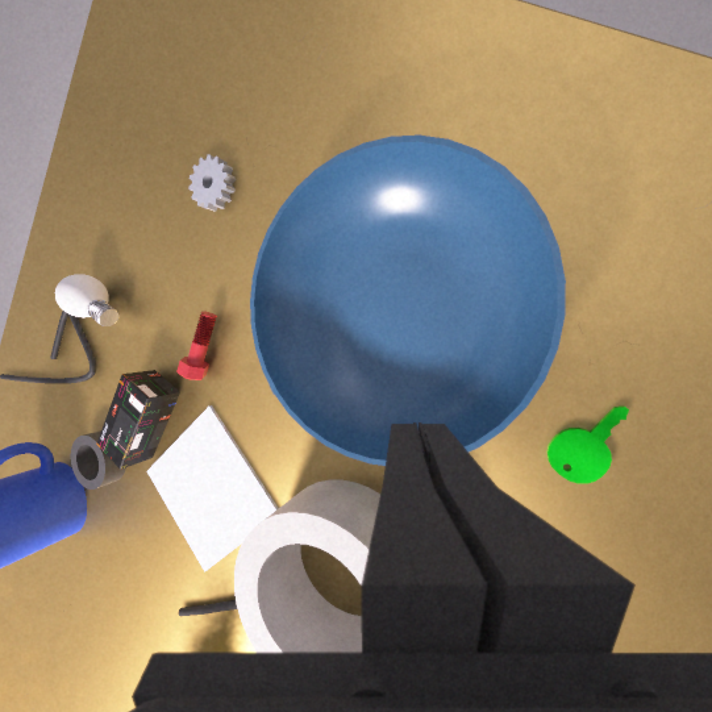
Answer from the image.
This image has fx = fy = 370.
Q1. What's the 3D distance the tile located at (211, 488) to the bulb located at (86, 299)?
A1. ~18.5cm

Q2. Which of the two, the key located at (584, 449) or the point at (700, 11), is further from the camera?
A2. the point at (700, 11)

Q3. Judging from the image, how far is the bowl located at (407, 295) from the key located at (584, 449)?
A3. ~12.3cm

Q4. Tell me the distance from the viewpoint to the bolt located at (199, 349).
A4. ~27.2cm

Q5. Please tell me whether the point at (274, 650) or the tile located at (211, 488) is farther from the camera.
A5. the tile located at (211, 488)

